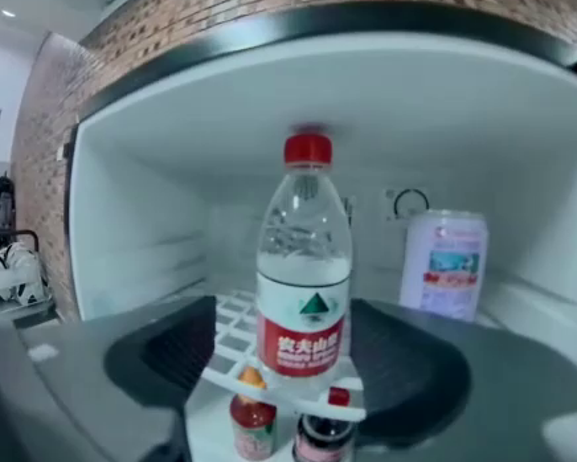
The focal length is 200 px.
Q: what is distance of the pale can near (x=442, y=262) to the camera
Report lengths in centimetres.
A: 9.1 centimetres
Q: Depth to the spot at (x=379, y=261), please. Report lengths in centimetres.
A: 25.1 centimetres
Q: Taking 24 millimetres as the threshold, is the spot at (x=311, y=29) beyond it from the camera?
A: Yes
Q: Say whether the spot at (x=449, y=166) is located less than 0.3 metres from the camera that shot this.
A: Yes
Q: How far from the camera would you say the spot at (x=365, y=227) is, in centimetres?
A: 25.2 centimetres
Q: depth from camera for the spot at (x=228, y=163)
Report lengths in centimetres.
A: 22.4 centimetres
